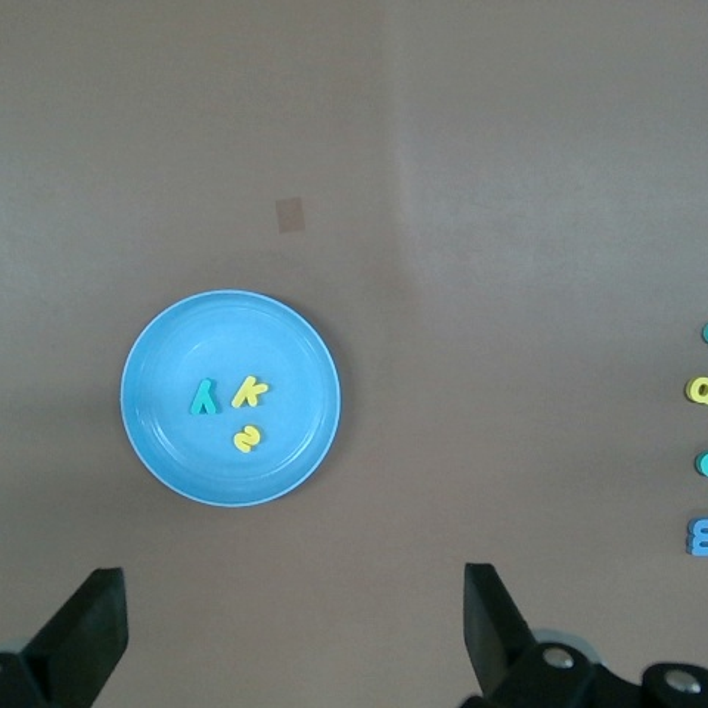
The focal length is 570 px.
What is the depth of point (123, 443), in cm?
54.3
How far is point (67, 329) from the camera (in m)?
0.53
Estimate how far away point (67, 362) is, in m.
0.54
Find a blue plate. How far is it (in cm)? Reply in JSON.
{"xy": [221, 338], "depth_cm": 52.7}
